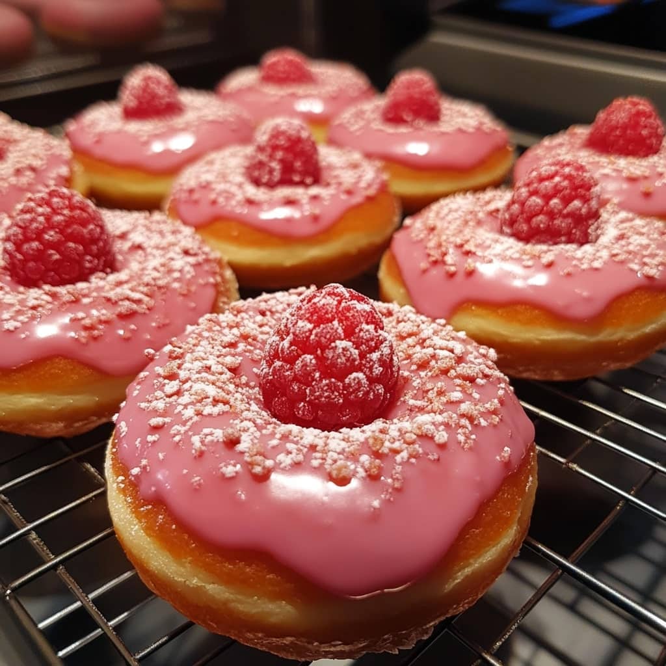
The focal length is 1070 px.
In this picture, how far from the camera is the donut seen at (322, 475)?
Roughly 19.2 cm from the viewpoint.
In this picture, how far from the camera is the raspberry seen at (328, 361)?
Roughly 20.2 cm from the viewpoint.
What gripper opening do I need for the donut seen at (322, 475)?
Something like 7.9 cm.
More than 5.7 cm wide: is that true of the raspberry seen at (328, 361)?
No
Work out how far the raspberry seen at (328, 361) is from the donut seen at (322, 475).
About 2.3 cm apart.
